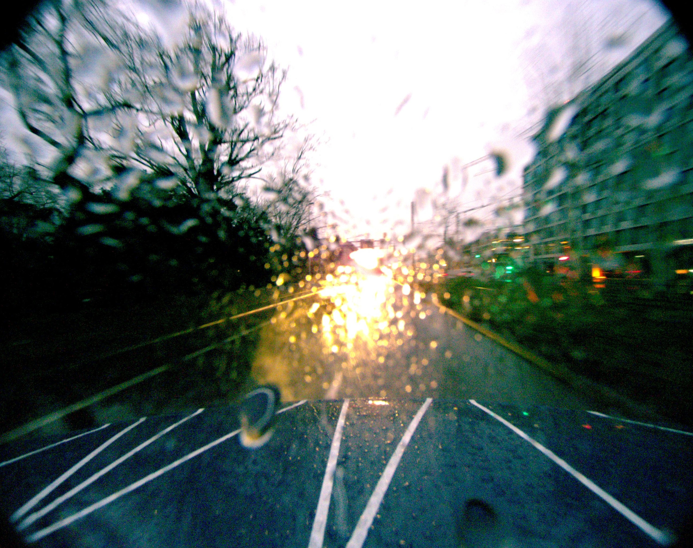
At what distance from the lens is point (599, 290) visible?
16.0m

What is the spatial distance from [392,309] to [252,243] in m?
12.5

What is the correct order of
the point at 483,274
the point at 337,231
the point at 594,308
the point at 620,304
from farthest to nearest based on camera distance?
1. the point at 483,274
2. the point at 337,231
3. the point at 620,304
4. the point at 594,308

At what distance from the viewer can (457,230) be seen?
15.0 m

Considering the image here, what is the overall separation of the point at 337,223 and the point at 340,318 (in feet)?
99.5

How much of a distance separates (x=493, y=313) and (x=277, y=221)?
1961 centimetres

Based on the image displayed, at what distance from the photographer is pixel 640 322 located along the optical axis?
6164 mm

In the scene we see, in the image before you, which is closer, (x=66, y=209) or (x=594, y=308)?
(x=66, y=209)

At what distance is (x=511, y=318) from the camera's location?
7.42 meters

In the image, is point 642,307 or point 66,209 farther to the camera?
point 642,307

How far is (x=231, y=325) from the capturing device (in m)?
10.7

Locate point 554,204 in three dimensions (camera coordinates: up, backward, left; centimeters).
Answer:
(1584, -5323, -4531)

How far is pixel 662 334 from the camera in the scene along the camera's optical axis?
5.30 m

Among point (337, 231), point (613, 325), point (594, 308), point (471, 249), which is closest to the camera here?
point (613, 325)

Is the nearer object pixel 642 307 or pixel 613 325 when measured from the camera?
pixel 613 325

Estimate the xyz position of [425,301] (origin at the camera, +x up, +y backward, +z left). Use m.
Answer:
(-1.31, -13.09, -4.18)

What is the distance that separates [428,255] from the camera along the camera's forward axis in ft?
80.7

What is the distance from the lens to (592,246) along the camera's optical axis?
4166cm

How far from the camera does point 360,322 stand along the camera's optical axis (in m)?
8.13

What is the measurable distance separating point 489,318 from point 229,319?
9314mm

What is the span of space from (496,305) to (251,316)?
11.6m

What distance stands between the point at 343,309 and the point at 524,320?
7.02 metres

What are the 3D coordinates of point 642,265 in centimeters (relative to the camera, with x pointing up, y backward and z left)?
(169, -3581, -4336)
